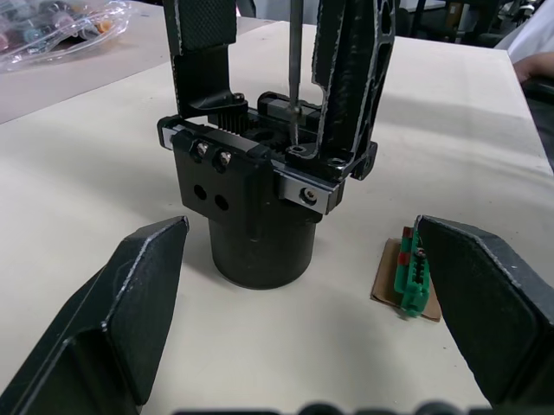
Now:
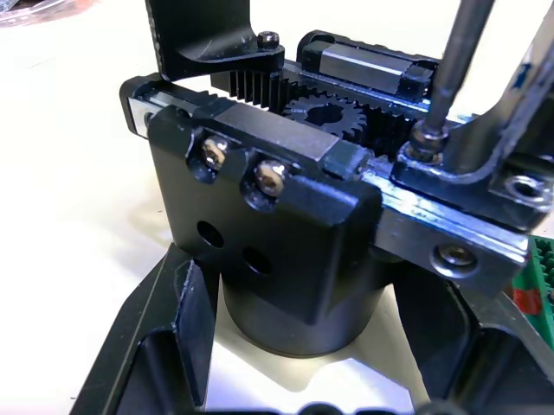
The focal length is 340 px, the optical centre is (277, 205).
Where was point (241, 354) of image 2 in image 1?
[216, 284]
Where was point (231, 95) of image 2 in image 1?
[218, 126]
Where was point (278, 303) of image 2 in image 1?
[234, 233]
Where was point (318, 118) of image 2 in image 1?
[259, 137]
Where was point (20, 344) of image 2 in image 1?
[76, 275]
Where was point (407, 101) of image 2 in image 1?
[310, 130]
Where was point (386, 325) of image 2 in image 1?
[312, 271]
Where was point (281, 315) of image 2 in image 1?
[237, 245]
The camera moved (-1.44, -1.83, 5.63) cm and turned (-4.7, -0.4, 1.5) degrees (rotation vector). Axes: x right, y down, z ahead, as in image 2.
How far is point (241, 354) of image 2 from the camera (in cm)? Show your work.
Match in image 1: (216, 284)
Lens distortion: small
Without the rotation = (216, 284) rotated by (4.7, 0.4, -1.5) degrees = (221, 257)
Shift in y = 257 - 354 = -97 px
Pixels from centre = 257 - 205 = 52 px
Depth = (focal length · move down - pixels from centre · move ahead) / shift = (340 · (-1.83) - 52 · 5.63) / (-97) = (-622.2 - 292.76) / (-97) = -914.96 / (-97) = 9.4 cm
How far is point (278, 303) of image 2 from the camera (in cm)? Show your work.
Match in image 1: (234, 233)
Lens distortion: small
Without the rotation = (234, 233) rotated by (4.7, 0.4, -1.5) degrees = (237, 206)
Shift in y = 206 - 303 = -97 px
Pixels from centre = 206 - 205 = 1 px
Depth = (focal length · move down - pixels from centre · move ahead) / shift = (340 · (-1.83) - 1 · 5.63) / (-97) = (-622.2 - 5.63) / (-97) = -627.83 / (-97) = 6.5 cm
